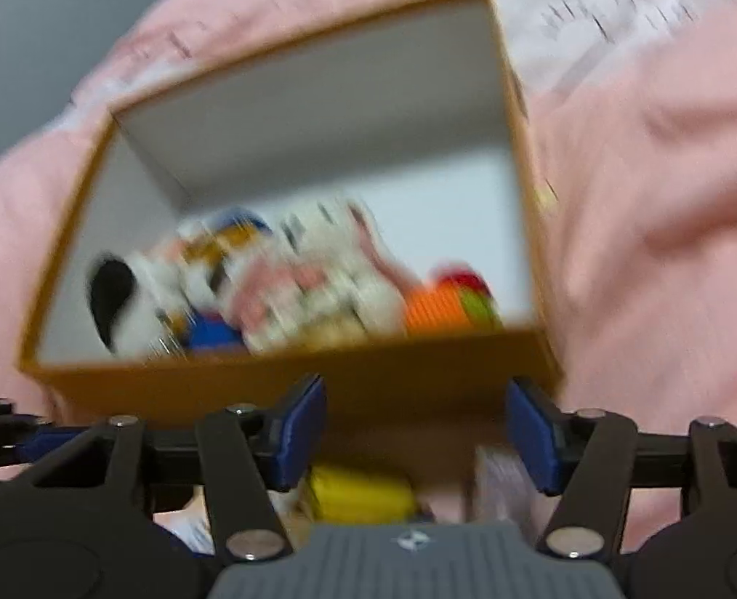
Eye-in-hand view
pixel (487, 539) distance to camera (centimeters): 6
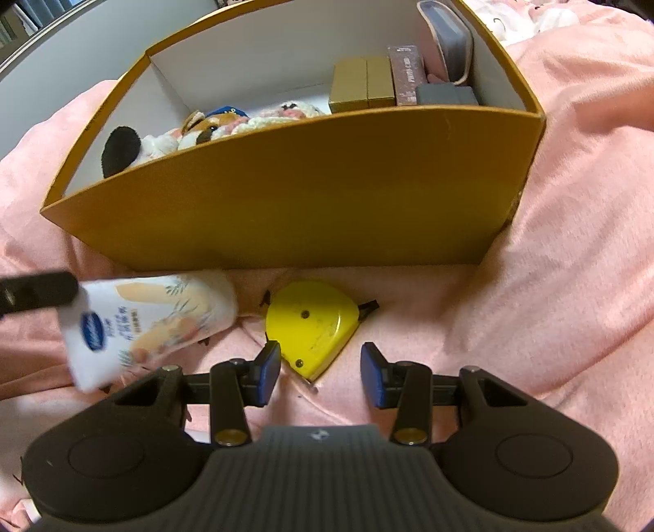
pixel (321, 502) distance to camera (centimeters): 4
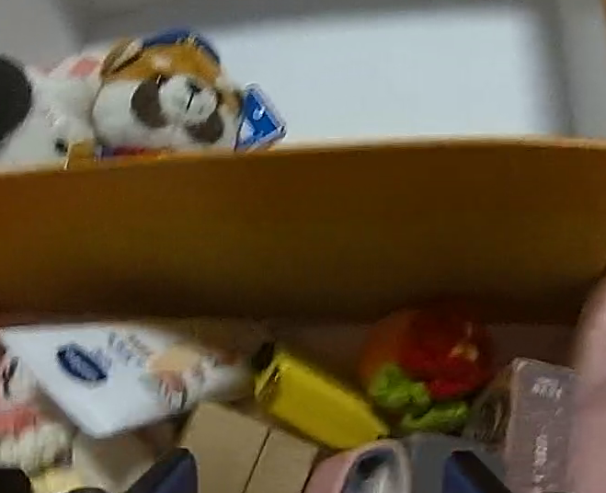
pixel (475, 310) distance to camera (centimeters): 26
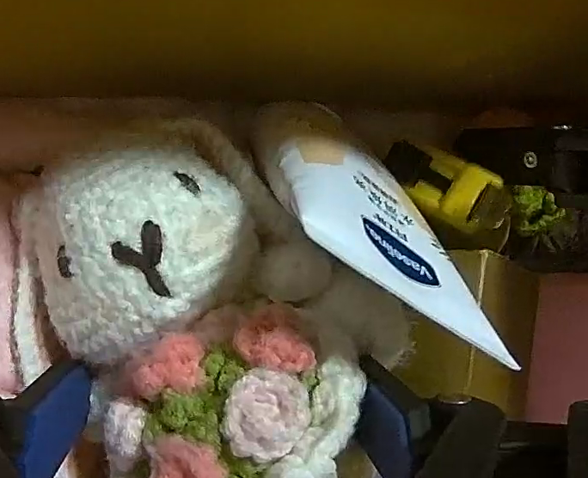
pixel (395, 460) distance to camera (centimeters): 11
